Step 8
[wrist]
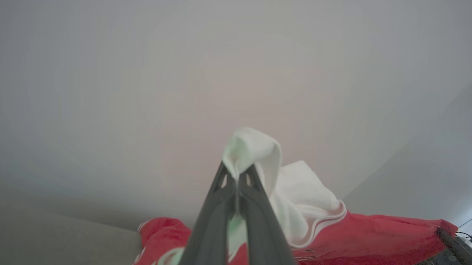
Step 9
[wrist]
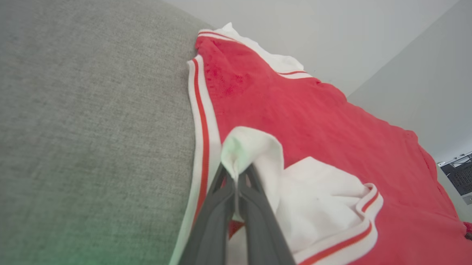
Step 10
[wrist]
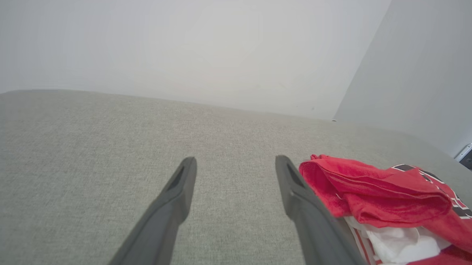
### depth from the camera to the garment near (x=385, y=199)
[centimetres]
roughly 19.3 centimeters

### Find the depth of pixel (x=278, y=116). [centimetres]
roughly 44.9 centimeters

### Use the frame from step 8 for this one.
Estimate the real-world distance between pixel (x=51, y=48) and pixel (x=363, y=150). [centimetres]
roughly 67.3 centimeters

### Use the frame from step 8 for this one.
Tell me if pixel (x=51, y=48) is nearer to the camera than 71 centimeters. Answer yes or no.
yes

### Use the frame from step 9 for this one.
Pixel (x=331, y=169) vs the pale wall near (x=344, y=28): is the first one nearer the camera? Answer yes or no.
yes

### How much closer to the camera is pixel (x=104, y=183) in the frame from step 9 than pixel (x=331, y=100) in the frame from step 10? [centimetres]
64.5 centimeters

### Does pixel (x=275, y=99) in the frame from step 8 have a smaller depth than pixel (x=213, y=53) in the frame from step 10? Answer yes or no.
yes

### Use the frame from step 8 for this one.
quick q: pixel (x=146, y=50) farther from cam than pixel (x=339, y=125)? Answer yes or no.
no

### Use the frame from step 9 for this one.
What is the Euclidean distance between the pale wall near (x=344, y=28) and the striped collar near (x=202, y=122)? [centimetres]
roughly 52.1 centimeters

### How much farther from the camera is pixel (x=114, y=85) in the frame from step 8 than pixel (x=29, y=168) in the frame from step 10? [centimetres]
12.3 centimeters

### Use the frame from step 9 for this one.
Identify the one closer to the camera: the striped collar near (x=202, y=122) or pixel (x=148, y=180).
pixel (x=148, y=180)

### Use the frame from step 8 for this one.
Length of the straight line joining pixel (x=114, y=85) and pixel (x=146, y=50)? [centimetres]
roughly 8.2 centimeters

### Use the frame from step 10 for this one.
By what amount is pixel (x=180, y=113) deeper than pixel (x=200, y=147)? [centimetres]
roughly 9.2 centimeters

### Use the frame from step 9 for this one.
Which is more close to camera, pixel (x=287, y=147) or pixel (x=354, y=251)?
pixel (x=354, y=251)

